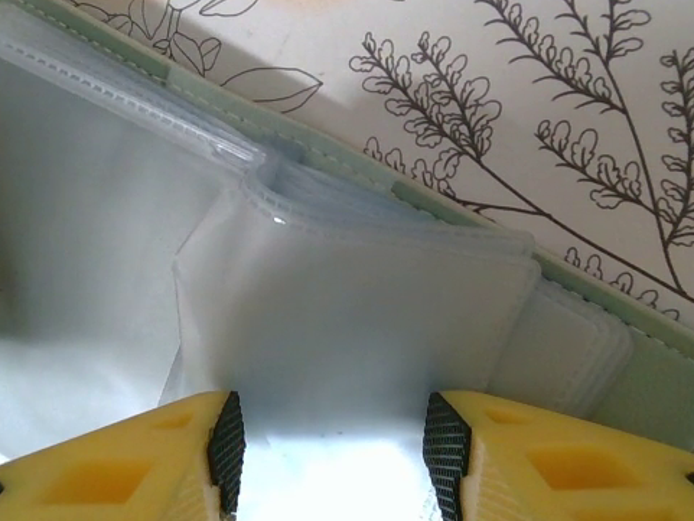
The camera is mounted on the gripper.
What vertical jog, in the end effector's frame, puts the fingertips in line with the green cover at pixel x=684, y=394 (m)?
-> up: 0.013 meters
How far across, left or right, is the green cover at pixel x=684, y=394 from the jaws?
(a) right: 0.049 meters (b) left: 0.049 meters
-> (a) right: 0.049 meters
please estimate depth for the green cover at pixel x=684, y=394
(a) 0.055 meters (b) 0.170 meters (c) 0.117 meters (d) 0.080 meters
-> (d) 0.080 meters
